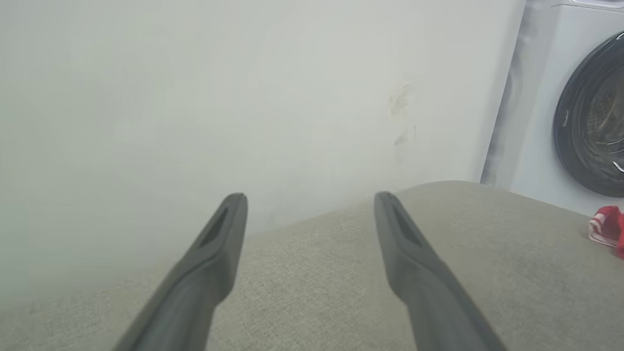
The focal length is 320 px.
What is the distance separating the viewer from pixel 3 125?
0.328 metres

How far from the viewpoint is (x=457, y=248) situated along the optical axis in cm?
32.1

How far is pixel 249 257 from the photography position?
307 mm

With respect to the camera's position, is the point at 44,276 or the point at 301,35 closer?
the point at 44,276

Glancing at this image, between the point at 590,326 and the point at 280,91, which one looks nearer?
the point at 590,326

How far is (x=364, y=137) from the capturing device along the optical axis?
670 millimetres

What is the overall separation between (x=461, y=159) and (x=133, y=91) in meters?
0.846

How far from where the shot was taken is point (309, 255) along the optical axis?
12.08 inches

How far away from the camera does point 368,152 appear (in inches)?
27.20

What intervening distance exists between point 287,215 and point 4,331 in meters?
0.422

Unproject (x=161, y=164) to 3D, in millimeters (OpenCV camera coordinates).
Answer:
(-201, -15, 436)

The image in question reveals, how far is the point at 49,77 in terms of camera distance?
1.120 ft

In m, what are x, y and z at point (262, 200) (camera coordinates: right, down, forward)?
(-0.084, 0.042, 0.552)

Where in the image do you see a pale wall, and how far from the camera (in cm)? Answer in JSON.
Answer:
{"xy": [165, 85], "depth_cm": 41.4}

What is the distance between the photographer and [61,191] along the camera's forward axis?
374 millimetres

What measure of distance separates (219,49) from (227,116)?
0.093m

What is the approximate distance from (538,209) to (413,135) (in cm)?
36.4

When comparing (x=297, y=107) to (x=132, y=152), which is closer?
(x=132, y=152)
